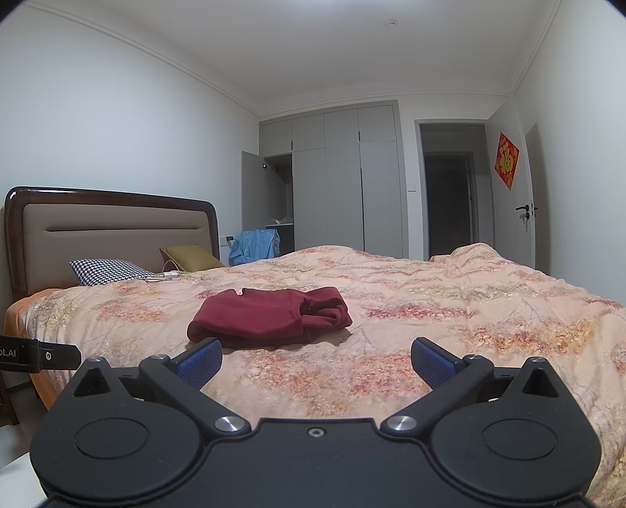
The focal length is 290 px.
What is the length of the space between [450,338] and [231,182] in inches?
117.74

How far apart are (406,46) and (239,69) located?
171.3cm

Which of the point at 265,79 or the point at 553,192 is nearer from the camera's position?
the point at 553,192

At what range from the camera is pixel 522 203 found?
2006 mm

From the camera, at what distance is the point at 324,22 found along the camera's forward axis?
181.5 centimetres

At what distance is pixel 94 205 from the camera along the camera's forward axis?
132.9cm

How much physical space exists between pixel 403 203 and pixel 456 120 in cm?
116.9

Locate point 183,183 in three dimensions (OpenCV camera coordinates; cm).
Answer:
(-117.9, -74.9, 233.1)

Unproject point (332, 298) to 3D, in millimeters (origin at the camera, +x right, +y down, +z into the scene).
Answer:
(26, 51, 495)

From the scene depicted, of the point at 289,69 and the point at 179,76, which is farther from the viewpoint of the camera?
the point at 289,69

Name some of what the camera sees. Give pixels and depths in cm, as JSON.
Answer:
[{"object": "houndstooth pillow", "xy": [106, 271], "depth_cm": 113.8}, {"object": "mustard pillow", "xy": [190, 256], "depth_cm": 187.9}, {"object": "headboard", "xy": [114, 219], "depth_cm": 146.6}, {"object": "red garment", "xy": [270, 317], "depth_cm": 45.5}]

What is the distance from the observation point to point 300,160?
10.800ft

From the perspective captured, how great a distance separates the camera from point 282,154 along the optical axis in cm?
336.2

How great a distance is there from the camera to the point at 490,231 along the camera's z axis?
3.694 m

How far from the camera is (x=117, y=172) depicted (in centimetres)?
166.7

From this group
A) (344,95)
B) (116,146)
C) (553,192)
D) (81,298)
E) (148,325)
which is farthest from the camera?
(344,95)

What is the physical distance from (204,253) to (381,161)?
209.1 centimetres

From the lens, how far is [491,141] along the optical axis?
2.456 metres
